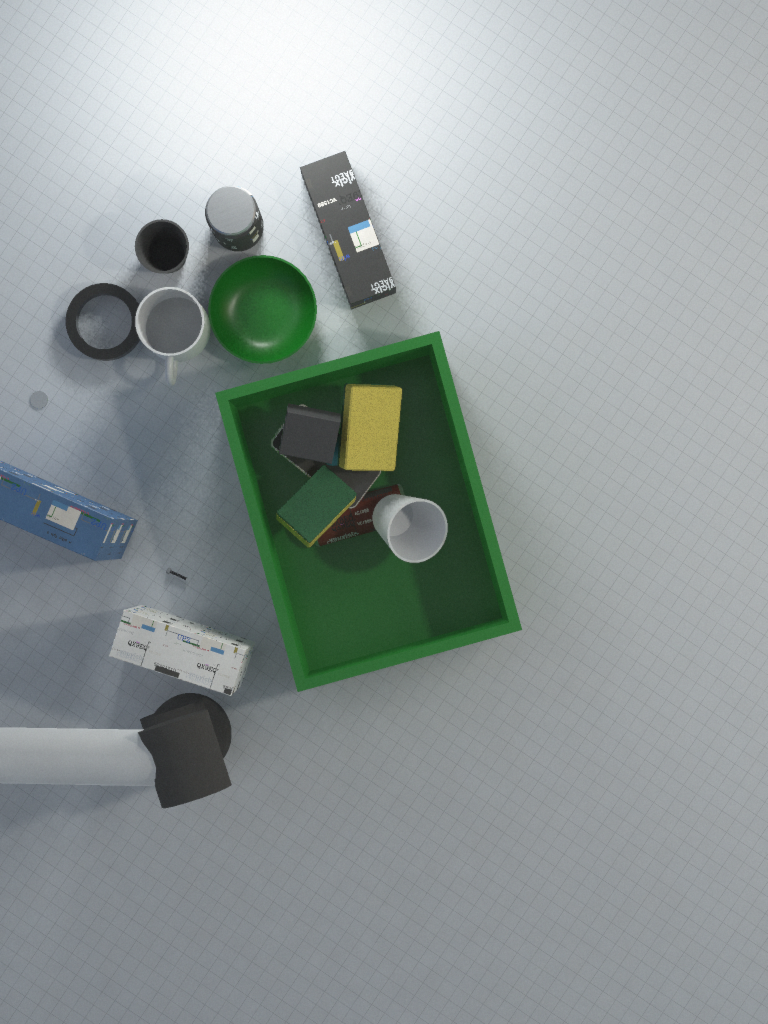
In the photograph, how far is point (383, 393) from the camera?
284.7cm

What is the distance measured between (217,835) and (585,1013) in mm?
557

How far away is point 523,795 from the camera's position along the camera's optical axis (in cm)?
298.3

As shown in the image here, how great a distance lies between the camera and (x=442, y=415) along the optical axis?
2.986 meters

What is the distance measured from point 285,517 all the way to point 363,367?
0.742ft

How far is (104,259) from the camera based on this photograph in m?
2.992

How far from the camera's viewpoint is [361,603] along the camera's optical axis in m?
2.983

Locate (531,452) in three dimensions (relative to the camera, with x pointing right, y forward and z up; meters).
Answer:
(0.201, 2.989, 0.081)

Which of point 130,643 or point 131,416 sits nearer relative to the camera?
point 130,643

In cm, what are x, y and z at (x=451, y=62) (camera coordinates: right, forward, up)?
(9.2, 299.5, 61.5)

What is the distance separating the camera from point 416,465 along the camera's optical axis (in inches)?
117.54

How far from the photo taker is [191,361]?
9.811ft

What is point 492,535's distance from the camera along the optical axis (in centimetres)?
281.7

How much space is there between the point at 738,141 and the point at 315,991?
1296 millimetres

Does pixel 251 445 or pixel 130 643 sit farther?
pixel 251 445

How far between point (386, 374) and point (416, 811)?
1.960 feet
